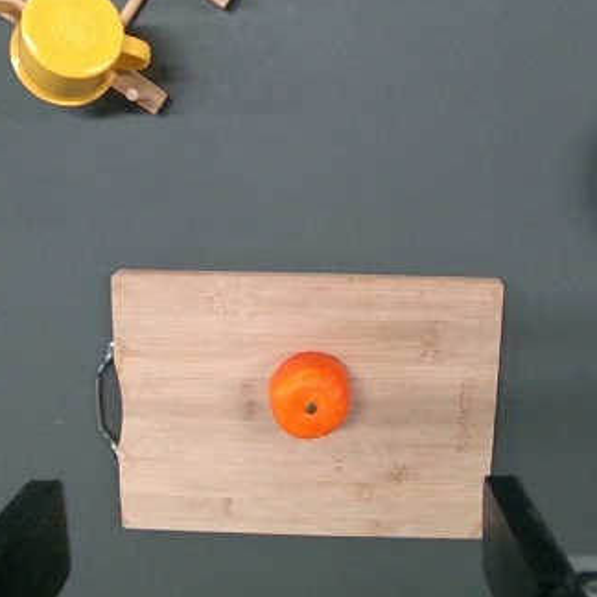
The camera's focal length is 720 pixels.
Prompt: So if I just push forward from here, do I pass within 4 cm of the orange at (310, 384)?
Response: No

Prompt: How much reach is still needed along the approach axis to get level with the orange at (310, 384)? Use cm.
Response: 39.1 cm

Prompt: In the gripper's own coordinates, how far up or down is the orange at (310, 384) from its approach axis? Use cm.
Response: 7.4 cm down

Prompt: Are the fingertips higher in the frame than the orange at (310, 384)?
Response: No

